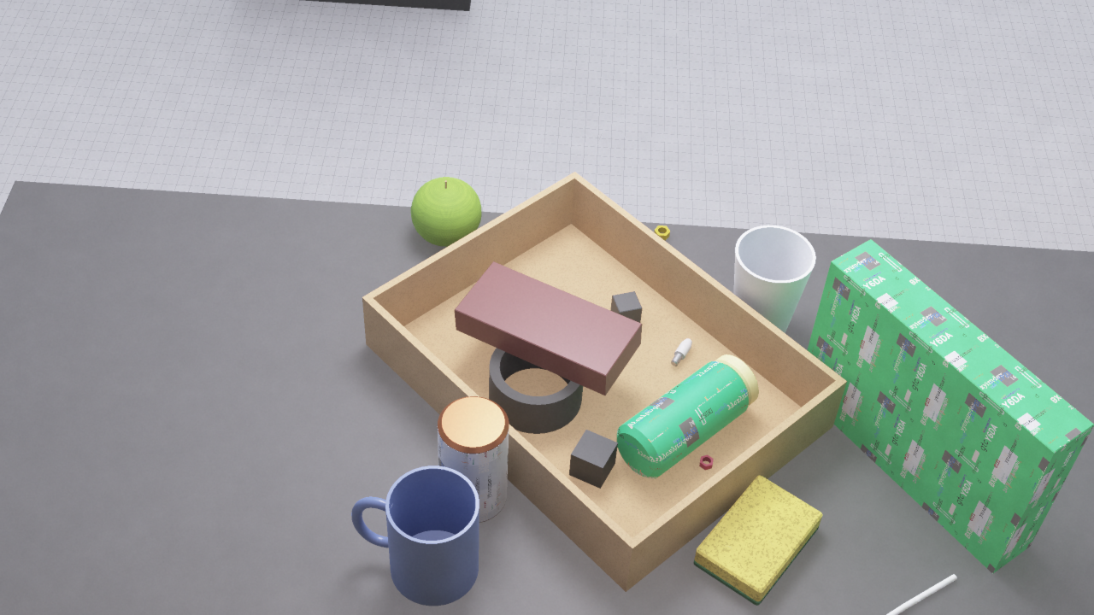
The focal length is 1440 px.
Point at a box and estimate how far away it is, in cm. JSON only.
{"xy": [549, 327], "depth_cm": 144.9}
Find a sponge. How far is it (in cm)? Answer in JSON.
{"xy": [757, 540], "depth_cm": 136.1}
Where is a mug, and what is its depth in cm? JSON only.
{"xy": [428, 518], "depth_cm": 136.3}
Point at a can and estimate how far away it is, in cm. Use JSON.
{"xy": [477, 448], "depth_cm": 130.3}
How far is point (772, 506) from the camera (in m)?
1.39
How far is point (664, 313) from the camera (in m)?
1.58
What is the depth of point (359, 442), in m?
1.45
